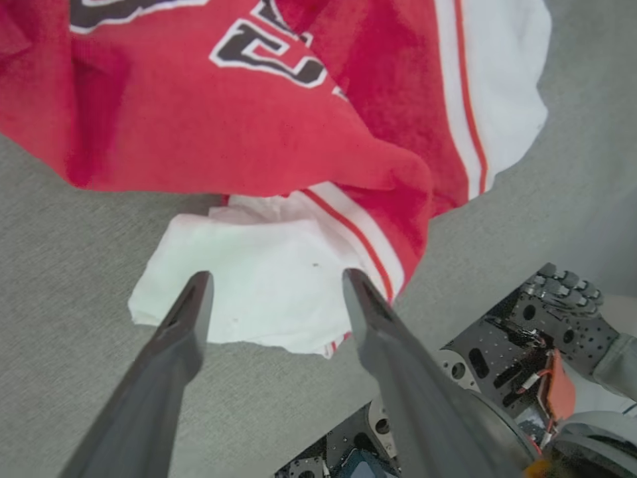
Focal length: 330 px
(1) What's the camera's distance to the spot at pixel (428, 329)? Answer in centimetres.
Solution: About 25.4 cm.
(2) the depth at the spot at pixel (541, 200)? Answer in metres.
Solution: Roughly 0.256 m.
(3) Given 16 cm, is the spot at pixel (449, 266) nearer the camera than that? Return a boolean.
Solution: False
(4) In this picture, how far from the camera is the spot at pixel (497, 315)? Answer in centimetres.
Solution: Maybe 55.5 cm.
